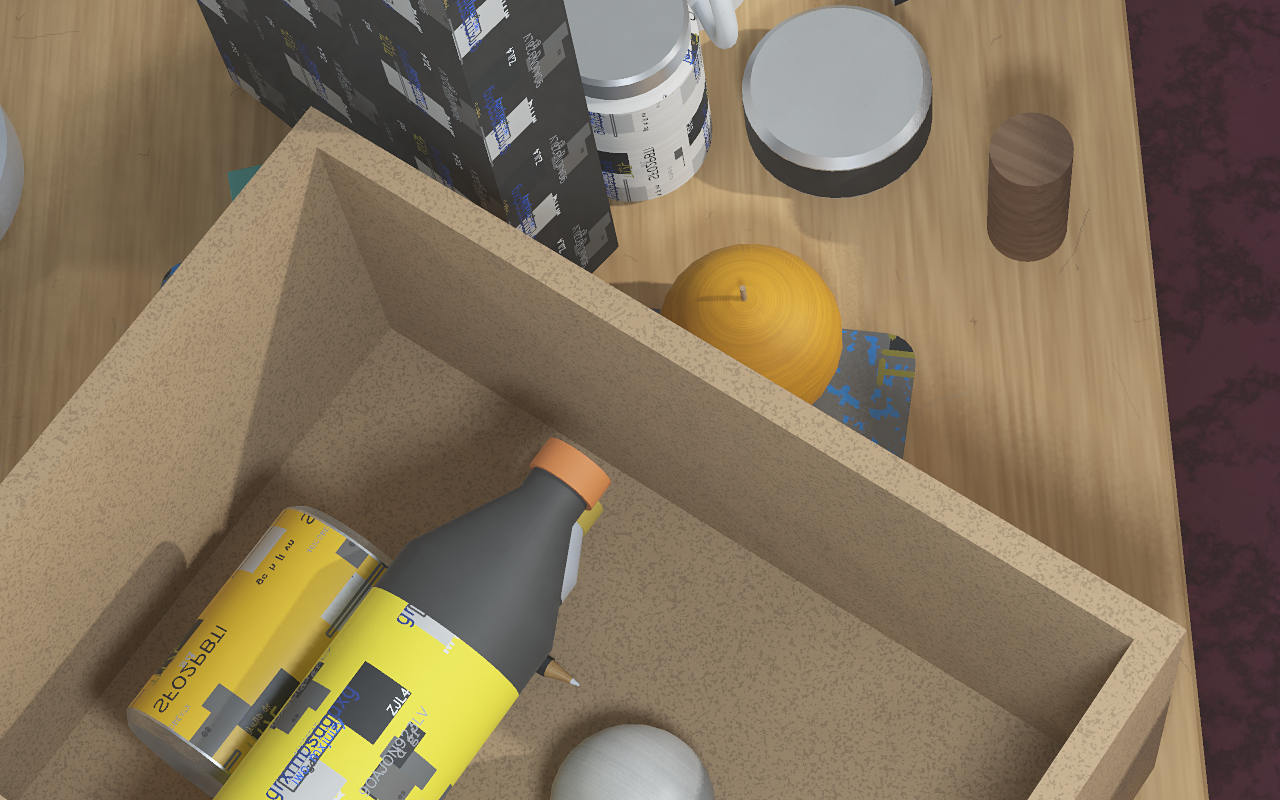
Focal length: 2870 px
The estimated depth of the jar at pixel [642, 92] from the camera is 4.0 feet.
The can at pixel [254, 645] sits 3.7 feet from the camera.
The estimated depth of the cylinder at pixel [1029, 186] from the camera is 4.0 feet.
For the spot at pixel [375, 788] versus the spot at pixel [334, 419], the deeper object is the spot at pixel [334, 419].
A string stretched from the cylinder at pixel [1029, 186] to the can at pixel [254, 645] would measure 1.2 feet.
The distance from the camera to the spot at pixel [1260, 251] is 6.9 feet.
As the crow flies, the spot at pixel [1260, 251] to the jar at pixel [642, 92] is 3.3 feet.
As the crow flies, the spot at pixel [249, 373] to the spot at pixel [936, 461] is 1.0 feet.
